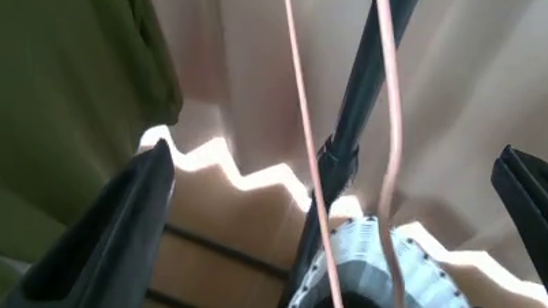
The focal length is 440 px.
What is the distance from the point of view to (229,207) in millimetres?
1101

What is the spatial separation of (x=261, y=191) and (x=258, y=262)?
0.176m

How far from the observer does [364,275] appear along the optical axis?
842 millimetres

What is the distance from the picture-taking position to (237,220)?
1090 millimetres

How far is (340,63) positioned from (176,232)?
0.632m

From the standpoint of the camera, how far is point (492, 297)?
110.6 cm

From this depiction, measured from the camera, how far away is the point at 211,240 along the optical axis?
1.069 m

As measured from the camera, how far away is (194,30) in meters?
0.662

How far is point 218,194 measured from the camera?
111.2cm

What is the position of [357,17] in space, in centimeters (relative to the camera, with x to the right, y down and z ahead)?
(10.4, -16.7, 55.0)

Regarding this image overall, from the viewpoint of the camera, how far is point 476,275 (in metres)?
1.129

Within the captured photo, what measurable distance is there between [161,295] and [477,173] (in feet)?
2.387

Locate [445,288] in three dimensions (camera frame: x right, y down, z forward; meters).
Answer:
(0.264, 0.207, 0.658)

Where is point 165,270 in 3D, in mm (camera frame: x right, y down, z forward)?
(-250, 273, 1043)

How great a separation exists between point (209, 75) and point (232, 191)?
0.423m

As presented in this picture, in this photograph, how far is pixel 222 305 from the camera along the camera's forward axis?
1.013 m
